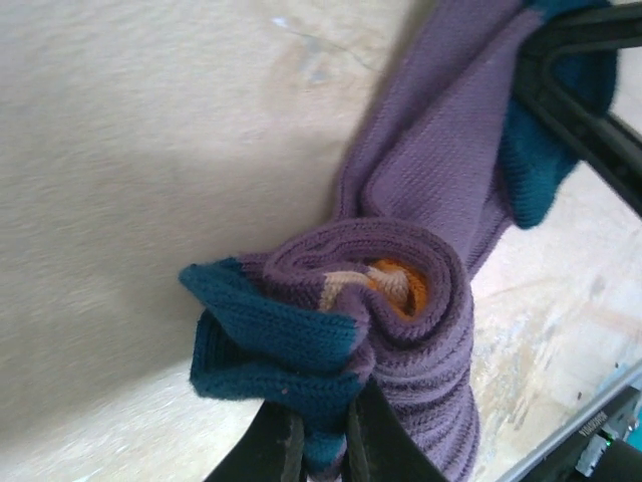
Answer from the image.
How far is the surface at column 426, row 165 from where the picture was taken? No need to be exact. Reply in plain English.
Depth: 107 mm.
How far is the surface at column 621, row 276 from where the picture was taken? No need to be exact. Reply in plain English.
Depth: 274 mm.
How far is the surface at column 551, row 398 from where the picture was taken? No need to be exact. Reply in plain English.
Depth: 267 mm.
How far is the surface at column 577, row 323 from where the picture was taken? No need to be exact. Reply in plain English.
Depth: 253 mm.
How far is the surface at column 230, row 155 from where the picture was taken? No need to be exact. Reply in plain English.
Depth: 90 mm.
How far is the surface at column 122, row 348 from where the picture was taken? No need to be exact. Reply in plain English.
Depth: 89 mm.
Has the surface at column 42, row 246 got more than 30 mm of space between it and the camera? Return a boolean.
true
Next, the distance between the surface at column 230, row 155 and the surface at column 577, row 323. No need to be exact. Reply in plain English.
261 mm
